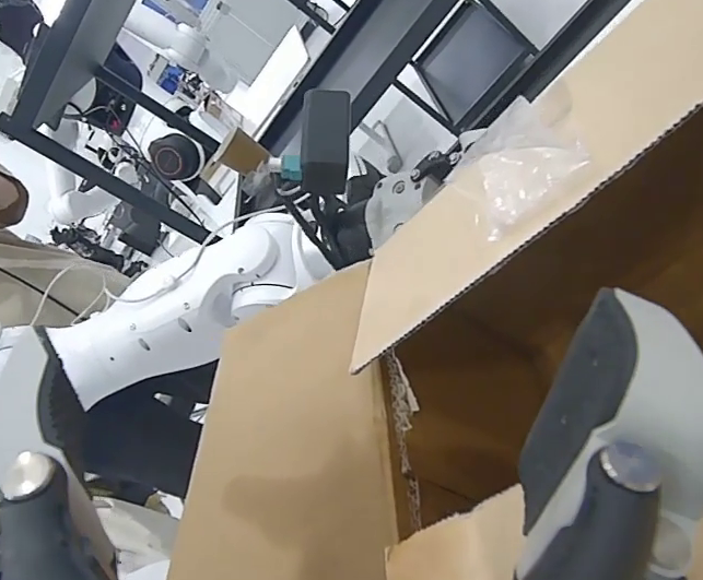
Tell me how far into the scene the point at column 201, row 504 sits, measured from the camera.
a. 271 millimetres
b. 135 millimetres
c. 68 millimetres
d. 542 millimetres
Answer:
a
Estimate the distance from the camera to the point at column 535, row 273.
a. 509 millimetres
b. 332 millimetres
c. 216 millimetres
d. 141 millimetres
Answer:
b
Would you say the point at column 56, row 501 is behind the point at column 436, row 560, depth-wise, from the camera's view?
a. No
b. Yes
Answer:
a
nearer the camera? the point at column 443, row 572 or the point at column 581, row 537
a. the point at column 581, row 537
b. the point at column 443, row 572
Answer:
a
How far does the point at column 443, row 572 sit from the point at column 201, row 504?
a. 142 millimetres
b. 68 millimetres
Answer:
a
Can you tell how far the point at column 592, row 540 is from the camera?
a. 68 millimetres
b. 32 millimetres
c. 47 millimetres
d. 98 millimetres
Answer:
a
